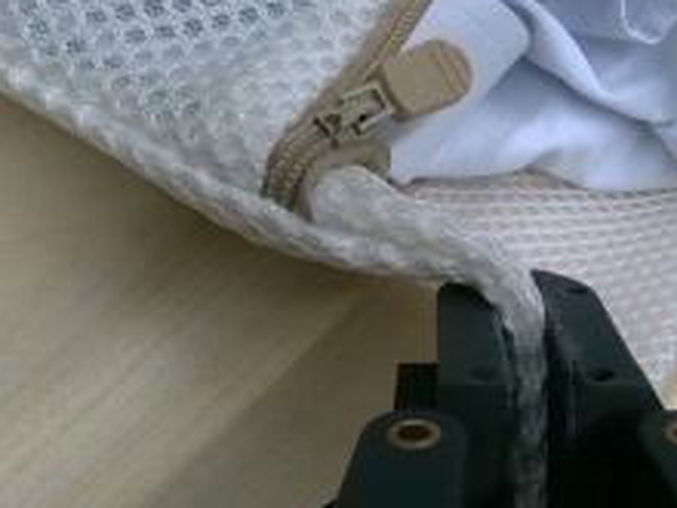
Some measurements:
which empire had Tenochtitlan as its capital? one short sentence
Tenochtitlan was the capital of the Aztec Empire.
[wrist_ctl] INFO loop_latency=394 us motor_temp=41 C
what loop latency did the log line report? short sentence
The loop latency was 394 us.
What is the true 3D distance from point (333, 213) to the beige zipper at (395, 93)? Reply in plain English.
Measured in 3D, the distance from point (333, 213) to the beige zipper at (395, 93) is 0.7 in.
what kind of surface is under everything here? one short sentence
It's a light wood-grain surface.
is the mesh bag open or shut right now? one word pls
Open
Depth of point (183, 207) from the viewer? Reply in plain English.
The distance from the camera to point (183, 207) comes out to 5.7 in.
Point (183, 207) to point (583, 312), how far? Reply in plain English.
The actual distance between point (183, 207) and point (583, 312) is close to 3.5 in.
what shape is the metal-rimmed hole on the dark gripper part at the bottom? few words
round, like a ring
